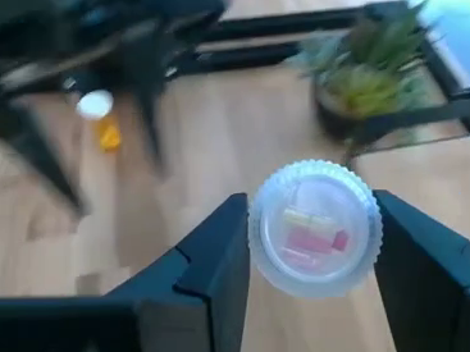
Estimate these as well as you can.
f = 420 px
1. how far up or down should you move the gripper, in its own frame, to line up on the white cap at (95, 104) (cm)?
Down 5.1 centimetres.
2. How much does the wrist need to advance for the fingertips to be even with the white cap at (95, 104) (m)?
Approximately 0.281 metres.
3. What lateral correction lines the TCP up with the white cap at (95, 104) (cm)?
Left 17.8 centimetres.
